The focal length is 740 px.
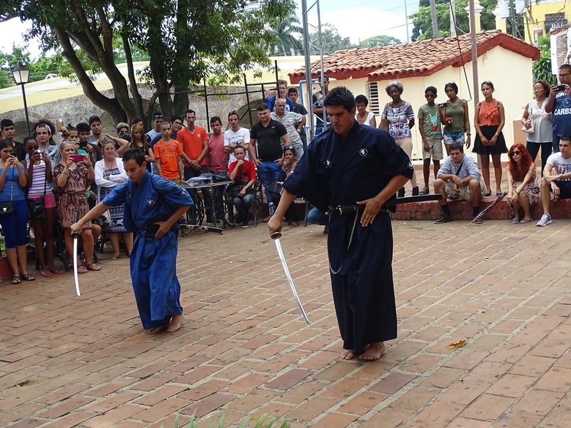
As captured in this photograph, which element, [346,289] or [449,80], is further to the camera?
[449,80]

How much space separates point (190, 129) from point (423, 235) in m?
4.62

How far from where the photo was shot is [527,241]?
9.00m

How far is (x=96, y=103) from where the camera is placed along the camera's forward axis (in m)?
16.2

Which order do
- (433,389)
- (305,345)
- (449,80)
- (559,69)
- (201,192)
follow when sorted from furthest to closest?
(449,80)
(201,192)
(559,69)
(305,345)
(433,389)

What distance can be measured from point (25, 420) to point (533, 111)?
28.2 ft

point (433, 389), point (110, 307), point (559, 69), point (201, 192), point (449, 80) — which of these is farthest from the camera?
point (449, 80)

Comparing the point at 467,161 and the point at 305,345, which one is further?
the point at 467,161

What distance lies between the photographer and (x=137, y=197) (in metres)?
6.65

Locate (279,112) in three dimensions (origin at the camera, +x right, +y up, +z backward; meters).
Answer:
(-0.11, 1.71, -12.44)

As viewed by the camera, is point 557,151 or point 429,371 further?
point 557,151

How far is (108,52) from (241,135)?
4.58 metres

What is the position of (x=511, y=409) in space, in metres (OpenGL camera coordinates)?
(1.31, -1.13, -4.25)

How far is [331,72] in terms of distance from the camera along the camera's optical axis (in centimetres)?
2306

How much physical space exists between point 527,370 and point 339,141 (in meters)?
2.04

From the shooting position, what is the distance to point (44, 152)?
9.93m

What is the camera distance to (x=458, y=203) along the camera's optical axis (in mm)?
10984

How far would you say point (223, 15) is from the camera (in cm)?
1597

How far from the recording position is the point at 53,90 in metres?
24.8

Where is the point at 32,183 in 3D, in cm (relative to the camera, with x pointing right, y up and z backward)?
(-334, 40, -971)

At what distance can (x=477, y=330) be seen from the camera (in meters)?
5.80

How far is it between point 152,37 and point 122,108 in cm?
215

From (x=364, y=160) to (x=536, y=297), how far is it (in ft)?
7.86
